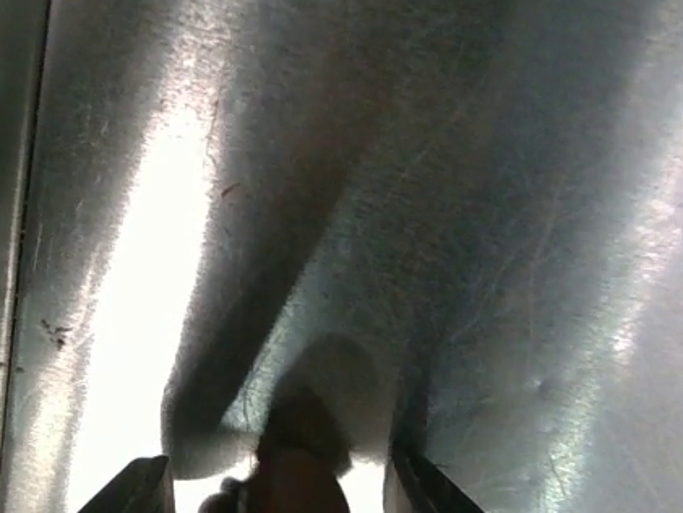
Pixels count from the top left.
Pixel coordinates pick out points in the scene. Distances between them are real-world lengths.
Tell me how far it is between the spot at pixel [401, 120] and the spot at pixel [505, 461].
5.2 cm

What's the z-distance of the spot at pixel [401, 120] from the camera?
7.8 cm

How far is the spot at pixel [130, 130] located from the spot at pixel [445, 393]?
5.6 cm

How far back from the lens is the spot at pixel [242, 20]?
7.6 cm

